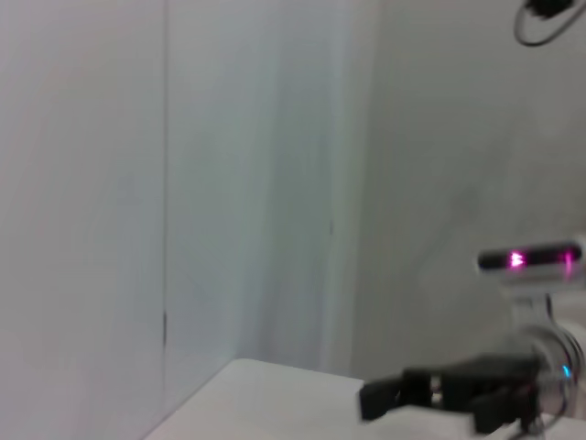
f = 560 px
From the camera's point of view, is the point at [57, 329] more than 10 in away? yes
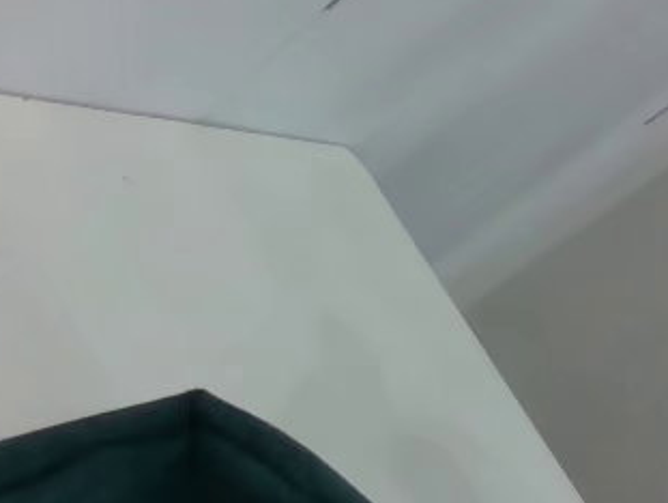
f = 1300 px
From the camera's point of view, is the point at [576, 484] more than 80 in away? no
